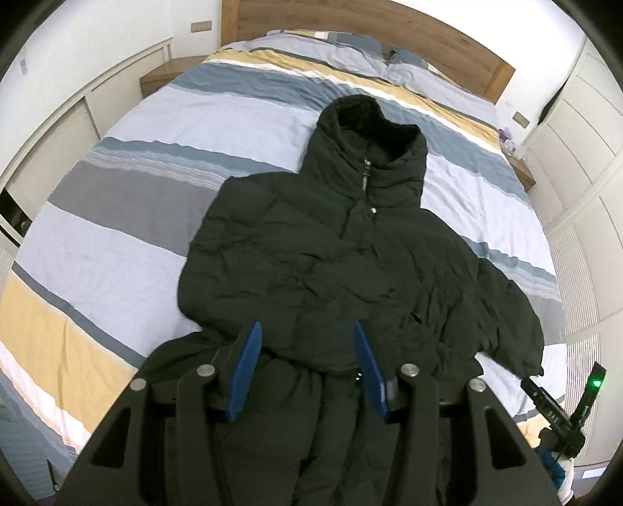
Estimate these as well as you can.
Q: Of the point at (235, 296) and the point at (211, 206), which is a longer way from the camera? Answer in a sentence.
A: The more distant is the point at (211, 206).
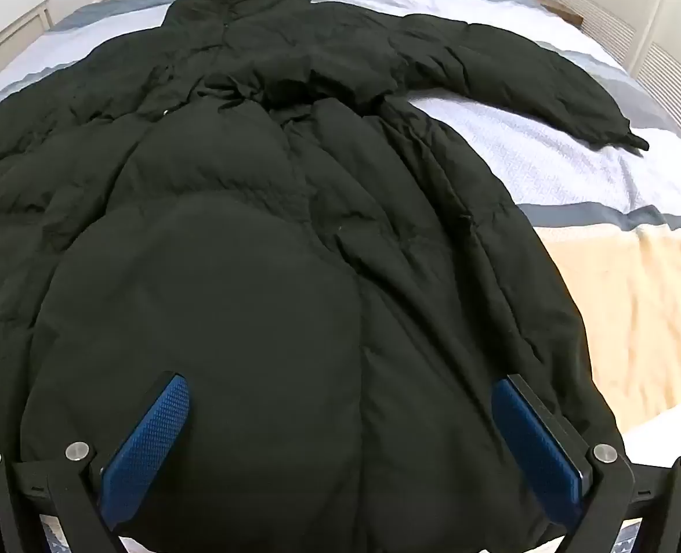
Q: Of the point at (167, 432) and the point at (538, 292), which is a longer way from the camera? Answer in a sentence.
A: The more distant is the point at (538, 292).
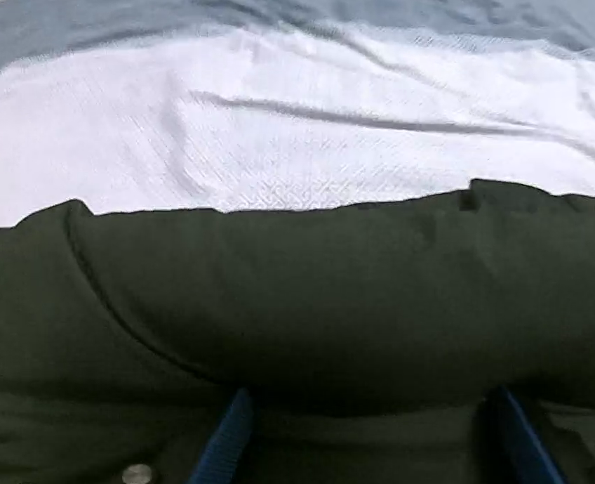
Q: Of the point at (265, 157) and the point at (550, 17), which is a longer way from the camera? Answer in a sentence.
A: The more distant is the point at (550, 17).
